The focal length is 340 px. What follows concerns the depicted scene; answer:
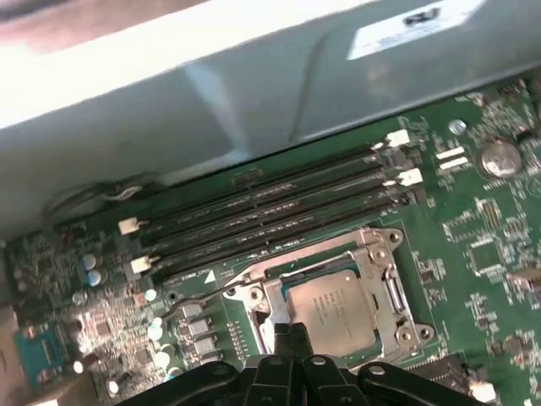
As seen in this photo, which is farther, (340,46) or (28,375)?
(28,375)

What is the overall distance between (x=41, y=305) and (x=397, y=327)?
19.0cm

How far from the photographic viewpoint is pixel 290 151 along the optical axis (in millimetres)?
183

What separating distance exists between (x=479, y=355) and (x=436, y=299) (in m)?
0.039

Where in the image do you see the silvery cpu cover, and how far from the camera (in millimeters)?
[388,283], 176 millimeters

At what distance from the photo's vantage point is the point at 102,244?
0.183m

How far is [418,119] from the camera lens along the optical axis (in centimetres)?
18.3

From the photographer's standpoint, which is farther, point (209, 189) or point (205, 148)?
point (209, 189)

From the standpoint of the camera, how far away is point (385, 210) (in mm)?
182

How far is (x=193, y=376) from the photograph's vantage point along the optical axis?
0.100 meters

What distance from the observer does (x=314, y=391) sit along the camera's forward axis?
3.63 inches

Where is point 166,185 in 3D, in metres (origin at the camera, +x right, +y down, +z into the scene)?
(-0.057, -0.012, 0.184)

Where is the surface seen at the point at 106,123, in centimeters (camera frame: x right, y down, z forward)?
(-4.3, -2.2, 8.6)

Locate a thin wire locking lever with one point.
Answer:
(217, 292)

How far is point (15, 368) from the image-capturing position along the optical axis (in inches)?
6.64

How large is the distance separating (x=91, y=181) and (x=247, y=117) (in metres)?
0.077

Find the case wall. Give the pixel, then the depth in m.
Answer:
(253, 94), 0.088 m

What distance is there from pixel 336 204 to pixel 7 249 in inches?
7.24

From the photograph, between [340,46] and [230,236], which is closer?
[340,46]

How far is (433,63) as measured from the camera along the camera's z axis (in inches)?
4.48
